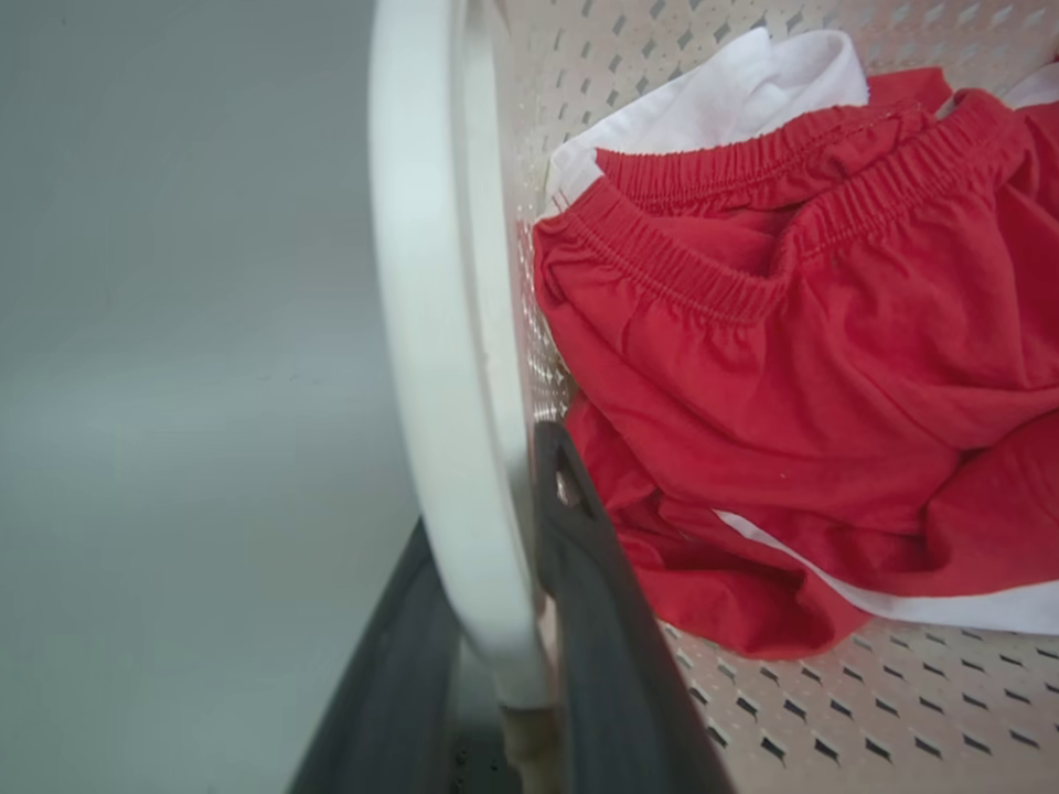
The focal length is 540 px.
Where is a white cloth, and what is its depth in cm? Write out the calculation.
Position in the image: (739, 93)
Edge pixels: (552, 158), (854, 50)
Span in the image = sqrt((854 - 552)^2 + (158 - 50)^2) = 321 px
Physical span ≈ 10.4 cm
Depth = focal length * physical span / span in the image = 540 * 10.4 / 321 = 17.5 cm
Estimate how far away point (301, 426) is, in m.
0.35
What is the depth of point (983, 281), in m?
0.15
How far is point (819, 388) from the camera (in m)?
0.16
